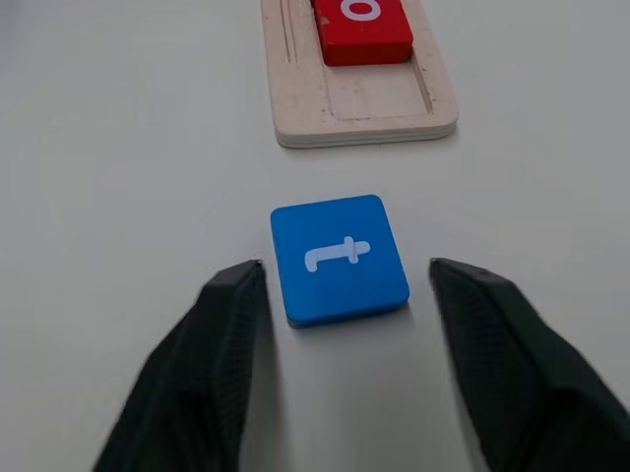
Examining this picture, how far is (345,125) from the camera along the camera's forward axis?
125mm

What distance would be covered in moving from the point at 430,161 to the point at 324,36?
0.057 metres

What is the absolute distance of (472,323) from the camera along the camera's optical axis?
0.081 m

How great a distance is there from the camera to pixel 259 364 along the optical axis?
3.73 inches

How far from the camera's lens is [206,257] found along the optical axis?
0.351 feet

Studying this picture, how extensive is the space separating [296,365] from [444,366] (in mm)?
37

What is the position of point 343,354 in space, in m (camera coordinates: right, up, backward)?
(0.008, -0.030, -0.097)

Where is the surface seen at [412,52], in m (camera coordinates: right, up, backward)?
(0.038, 0.067, -0.140)

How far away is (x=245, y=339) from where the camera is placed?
0.086 meters

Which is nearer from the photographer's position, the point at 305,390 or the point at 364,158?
the point at 305,390

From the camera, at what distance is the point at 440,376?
0.311 feet

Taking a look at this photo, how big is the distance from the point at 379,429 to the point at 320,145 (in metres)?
0.085

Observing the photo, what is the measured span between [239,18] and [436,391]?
14.9cm

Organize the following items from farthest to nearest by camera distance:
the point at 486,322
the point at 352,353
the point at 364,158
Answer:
1. the point at 364,158
2. the point at 352,353
3. the point at 486,322

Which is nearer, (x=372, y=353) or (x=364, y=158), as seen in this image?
(x=372, y=353)

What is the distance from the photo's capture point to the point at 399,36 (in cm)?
13.6

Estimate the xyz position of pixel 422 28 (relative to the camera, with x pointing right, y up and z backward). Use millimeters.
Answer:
(43, 79, -146)

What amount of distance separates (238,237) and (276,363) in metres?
0.036

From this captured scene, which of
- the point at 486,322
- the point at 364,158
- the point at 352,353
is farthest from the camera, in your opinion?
the point at 364,158

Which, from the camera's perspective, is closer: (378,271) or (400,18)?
(378,271)

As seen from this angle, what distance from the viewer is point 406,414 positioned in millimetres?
91

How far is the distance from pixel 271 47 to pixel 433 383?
0.121 metres

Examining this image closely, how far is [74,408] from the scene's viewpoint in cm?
9.0
